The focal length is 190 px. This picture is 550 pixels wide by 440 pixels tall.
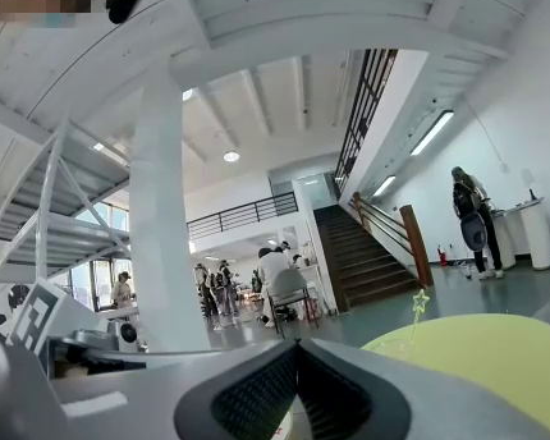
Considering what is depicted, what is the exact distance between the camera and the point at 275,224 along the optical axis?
6389 mm

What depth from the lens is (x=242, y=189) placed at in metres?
7.29

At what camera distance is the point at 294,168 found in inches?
291.47

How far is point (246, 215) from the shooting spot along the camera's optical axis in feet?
21.79

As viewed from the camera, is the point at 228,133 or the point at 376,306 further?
the point at 228,133

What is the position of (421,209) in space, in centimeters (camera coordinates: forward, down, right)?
(363.5, -32.8, 327.7)

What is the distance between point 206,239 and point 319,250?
487.2 cm

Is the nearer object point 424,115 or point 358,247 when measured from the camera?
point 424,115

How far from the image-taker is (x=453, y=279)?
6.473 feet

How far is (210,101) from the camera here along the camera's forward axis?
5.56 meters

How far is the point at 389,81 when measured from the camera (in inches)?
76.84

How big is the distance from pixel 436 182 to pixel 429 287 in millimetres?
2164

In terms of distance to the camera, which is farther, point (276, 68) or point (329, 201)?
point (329, 201)

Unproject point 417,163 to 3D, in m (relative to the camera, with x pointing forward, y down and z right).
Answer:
(3.430, -1.309, 2.989)

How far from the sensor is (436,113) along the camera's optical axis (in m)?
2.25

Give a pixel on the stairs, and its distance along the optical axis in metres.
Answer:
[361,260], 3.187 metres

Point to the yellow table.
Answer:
[495, 357]

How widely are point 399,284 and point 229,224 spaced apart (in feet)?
18.58

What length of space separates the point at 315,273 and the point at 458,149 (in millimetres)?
3121
